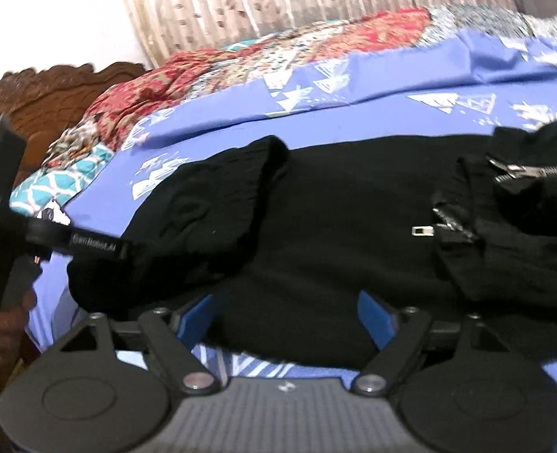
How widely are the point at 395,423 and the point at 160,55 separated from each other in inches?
71.21

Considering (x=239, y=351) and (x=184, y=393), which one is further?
(x=239, y=351)

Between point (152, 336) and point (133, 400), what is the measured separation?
0.028 metres

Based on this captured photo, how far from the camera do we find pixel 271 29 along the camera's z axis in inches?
44.86

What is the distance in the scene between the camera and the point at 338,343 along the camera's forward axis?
0.400 feet

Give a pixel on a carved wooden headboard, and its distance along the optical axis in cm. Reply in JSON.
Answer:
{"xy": [56, 89], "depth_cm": 91.1}

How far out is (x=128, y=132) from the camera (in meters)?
0.874

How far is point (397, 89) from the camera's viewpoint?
1.334 feet

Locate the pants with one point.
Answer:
(350, 231)

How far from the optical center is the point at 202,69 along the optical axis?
0.856m

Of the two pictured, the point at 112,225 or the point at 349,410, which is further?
the point at 112,225

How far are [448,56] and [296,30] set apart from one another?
30.27 inches

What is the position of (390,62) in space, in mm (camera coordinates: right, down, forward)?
(199, -296, 440)

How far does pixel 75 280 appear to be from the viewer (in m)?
0.189

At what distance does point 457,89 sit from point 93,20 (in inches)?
66.29

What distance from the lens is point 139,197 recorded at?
44.0cm

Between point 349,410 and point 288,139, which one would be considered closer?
point 349,410

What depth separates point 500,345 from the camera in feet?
0.206

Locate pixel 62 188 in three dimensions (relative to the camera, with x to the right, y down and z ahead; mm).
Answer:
(-652, -115, 704)
